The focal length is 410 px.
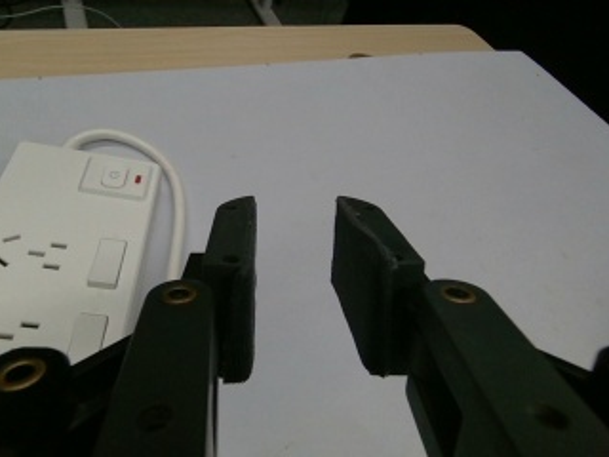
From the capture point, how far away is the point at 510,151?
0.432 metres

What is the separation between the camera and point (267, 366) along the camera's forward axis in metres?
0.228

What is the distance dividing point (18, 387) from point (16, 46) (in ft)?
1.319

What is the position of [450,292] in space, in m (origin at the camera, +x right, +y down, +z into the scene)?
(0.026, 0.012, 0.078)

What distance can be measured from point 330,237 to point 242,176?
0.258ft

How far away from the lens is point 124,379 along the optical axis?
5.4cm

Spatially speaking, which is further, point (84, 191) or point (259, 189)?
point (259, 189)

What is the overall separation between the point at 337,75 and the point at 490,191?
0.184 metres

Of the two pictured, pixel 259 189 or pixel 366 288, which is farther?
pixel 259 189

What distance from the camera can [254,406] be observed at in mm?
214

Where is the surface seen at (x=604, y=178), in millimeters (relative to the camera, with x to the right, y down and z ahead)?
(311, -53, 456)

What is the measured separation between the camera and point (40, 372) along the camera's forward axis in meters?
0.057

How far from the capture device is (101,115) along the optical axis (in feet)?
0.978

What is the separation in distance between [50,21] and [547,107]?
5.053 ft

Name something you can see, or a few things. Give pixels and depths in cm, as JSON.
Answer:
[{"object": "white power strip", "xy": [27, 277], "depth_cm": 19.0}]

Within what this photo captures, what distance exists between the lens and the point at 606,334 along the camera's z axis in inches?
12.74

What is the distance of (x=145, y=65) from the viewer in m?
0.377
